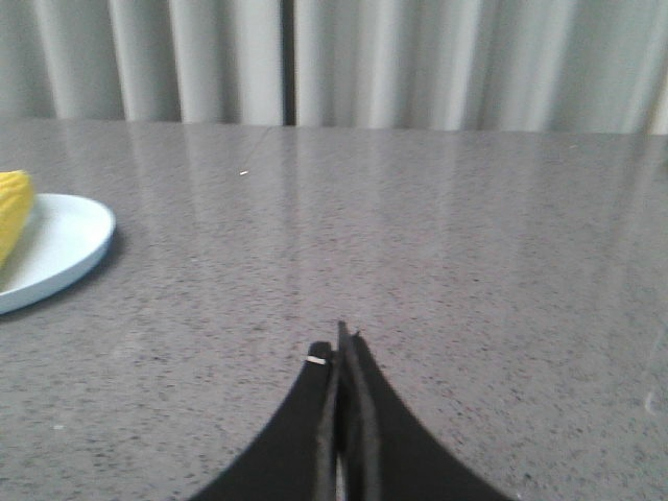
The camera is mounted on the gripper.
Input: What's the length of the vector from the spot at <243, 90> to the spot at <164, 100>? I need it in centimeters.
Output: 12.7 centimeters
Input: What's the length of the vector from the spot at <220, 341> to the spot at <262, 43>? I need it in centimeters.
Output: 51.1 centimeters
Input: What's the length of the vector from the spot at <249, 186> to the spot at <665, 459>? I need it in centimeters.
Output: 42.4 centimeters
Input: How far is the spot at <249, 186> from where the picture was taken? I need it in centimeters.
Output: 55.2 centimeters
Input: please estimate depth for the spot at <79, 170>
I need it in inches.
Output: 23.2 inches
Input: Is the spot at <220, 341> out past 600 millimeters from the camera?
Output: Nope
